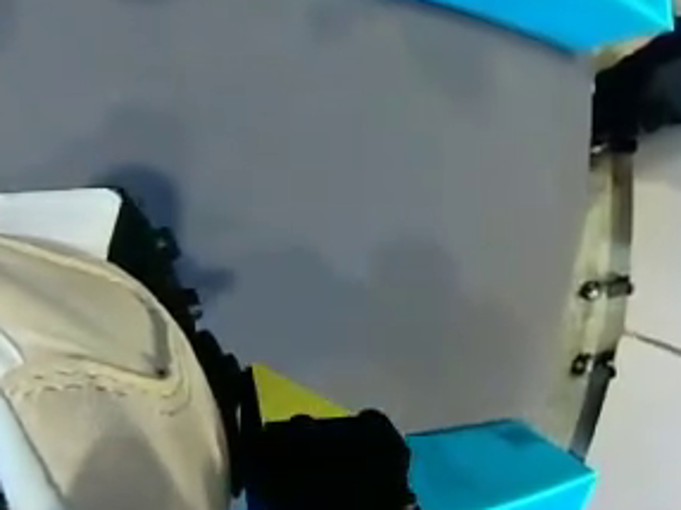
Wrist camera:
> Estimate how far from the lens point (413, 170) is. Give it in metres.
0.423 meters
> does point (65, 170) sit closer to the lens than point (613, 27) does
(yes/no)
Yes
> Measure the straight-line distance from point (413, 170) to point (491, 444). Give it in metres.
0.283 meters
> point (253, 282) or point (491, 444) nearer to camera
Point (253, 282)
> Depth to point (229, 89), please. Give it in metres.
0.352 meters
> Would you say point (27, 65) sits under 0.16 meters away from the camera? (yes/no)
No
